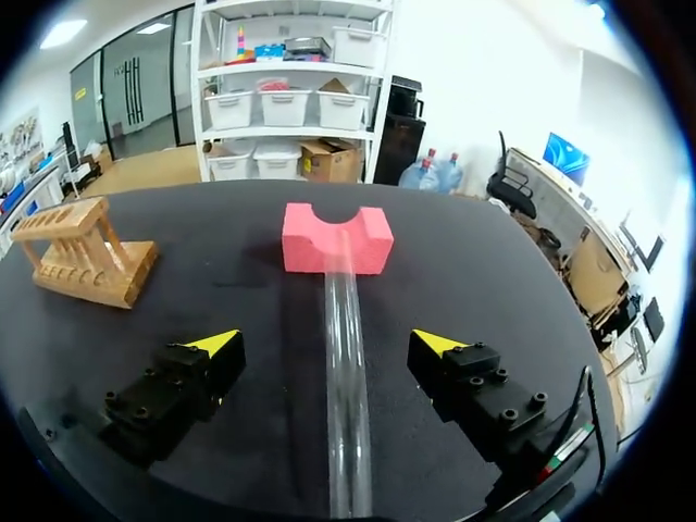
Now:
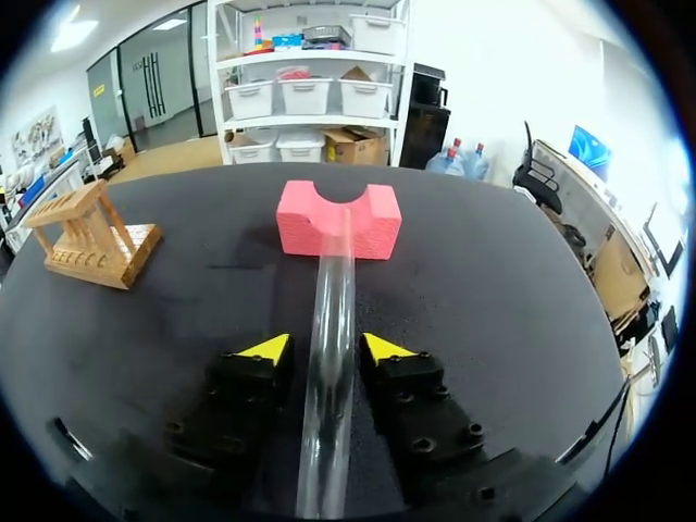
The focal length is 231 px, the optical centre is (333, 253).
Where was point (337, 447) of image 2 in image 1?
[359, 440]
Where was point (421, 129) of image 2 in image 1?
[396, 140]
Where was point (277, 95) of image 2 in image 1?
[256, 105]
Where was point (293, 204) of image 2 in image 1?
[295, 227]
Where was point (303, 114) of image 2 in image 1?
[281, 126]
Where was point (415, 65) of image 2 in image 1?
[394, 78]
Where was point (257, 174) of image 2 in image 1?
[248, 192]
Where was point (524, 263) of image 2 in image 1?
[500, 271]
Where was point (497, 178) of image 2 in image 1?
[471, 186]
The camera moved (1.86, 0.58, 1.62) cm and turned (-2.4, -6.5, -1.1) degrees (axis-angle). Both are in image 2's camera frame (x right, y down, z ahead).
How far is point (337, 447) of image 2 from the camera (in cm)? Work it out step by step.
In image 1: (359, 440)
Lens distortion: too large to triangulate
Depth ≈ 7.1 cm
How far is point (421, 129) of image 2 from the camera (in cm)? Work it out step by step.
In image 1: (396, 140)
Lens distortion: too large to triangulate
Depth ≈ 134.4 cm
